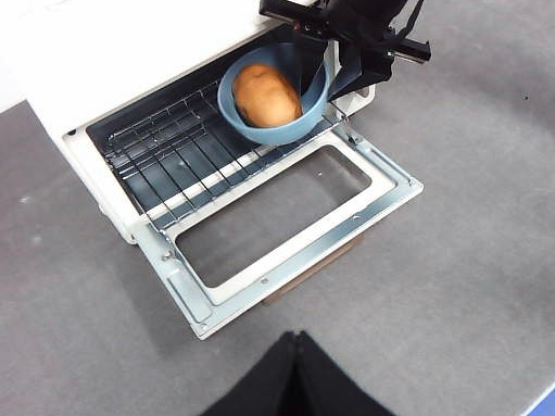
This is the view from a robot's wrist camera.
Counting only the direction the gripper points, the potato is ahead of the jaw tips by 44 cm.
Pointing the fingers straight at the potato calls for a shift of 3 cm left and 4 cm up.
